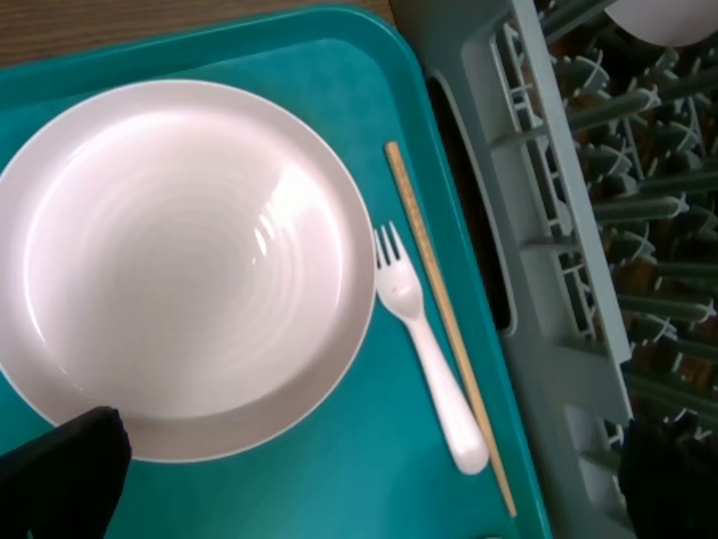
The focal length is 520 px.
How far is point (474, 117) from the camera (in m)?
0.261
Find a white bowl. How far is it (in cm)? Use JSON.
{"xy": [173, 256], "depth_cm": 26.5}
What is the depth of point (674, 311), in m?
0.258
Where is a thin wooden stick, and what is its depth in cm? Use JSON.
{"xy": [394, 154], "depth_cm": 29.3}
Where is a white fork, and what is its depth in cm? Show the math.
Pixel: (400, 293)
Edge pixels: (375, 231), (474, 473)
Size in pixels = sqrt((474 - 375)^2 + (473 - 231)^2) = 261 px
True size: about 15.6 cm
Distance from the camera = focal length * true size / size in pixels = 520 * 15.6 / 261 = 31.1 cm
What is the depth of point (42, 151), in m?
0.237
